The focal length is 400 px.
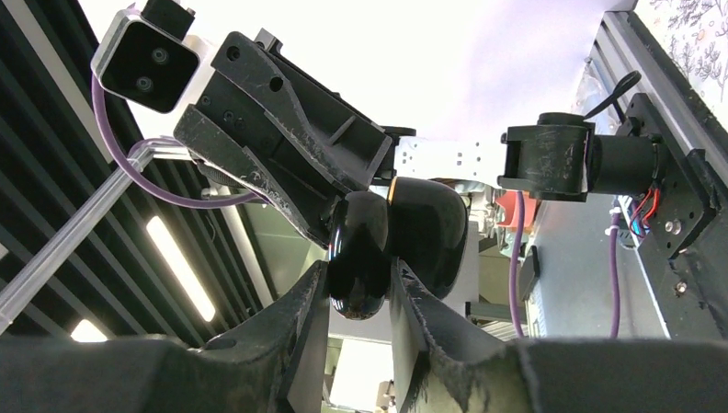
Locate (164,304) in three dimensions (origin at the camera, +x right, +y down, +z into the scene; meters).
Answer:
(-1.461, 0.718, 2.858)

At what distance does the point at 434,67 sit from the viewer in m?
0.705

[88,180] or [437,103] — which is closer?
[437,103]

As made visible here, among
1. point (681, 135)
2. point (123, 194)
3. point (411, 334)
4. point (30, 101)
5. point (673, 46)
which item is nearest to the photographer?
point (411, 334)

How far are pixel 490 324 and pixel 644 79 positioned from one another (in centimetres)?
201.1

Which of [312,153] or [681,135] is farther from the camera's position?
[681,135]

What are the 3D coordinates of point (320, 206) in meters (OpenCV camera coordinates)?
(-0.020, 0.000, 0.178)

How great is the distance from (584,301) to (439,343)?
1.953 feet

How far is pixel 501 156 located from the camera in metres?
0.435

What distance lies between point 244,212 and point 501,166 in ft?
10.829

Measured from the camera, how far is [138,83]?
0.216 meters

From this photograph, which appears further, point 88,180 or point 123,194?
point 123,194

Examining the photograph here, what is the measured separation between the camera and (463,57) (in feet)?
2.246

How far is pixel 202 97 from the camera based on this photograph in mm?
218

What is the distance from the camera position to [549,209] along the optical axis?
793mm

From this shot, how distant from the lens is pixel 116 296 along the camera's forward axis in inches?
96.74

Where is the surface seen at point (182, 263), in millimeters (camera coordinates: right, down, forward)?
(-1362, 428, 2950)

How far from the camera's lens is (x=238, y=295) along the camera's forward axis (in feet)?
12.956

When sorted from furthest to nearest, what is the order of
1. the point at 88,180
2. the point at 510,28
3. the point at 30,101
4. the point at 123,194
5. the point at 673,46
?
the point at 123,194 → the point at 88,180 → the point at 30,101 → the point at 510,28 → the point at 673,46

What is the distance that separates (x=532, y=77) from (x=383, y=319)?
1800 millimetres

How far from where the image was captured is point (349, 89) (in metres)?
0.763

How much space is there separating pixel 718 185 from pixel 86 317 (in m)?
2.767

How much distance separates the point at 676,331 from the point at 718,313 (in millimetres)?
54
